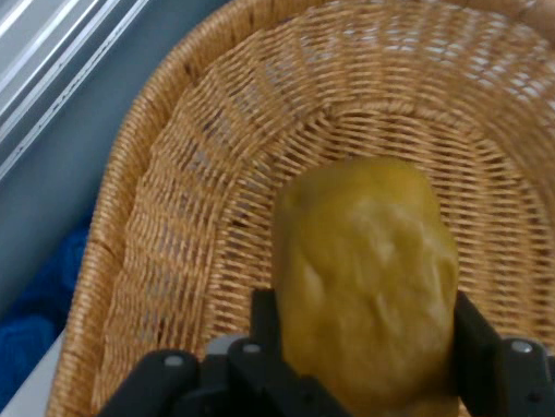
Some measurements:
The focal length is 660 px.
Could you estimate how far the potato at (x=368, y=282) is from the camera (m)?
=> I'd say 0.150 m.
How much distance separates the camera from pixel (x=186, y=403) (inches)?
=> Somewhere near 5.0 in.
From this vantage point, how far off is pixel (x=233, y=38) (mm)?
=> The depth is 321 mm.
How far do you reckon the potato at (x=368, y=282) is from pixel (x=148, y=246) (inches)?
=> Around 6.9 in, point to point.
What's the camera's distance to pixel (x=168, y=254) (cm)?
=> Approximately 31.2 cm.
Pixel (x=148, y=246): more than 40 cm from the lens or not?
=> No.
